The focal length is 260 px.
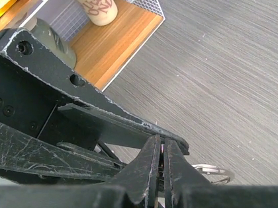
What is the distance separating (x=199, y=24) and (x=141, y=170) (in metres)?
0.574

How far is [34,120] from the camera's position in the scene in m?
0.162

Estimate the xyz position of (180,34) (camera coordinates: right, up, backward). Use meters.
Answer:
(0.099, 0.165, -0.615)

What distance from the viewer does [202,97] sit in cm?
52.3

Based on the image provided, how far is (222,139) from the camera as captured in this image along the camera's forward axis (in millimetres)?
472

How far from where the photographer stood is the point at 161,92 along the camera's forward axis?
0.564 meters

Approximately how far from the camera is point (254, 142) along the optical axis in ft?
1.472

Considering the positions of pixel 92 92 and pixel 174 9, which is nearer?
pixel 92 92

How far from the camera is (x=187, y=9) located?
643mm

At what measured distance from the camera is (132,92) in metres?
0.589

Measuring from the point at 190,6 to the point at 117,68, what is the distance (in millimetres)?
241

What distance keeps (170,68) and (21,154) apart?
478 mm

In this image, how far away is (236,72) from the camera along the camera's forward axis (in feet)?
1.711

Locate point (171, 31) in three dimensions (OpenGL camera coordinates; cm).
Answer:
(7.9, 17.6, -62.9)

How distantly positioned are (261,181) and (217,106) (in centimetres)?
16.4

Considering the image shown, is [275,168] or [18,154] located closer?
[18,154]

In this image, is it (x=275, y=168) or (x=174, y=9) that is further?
(x=174, y=9)
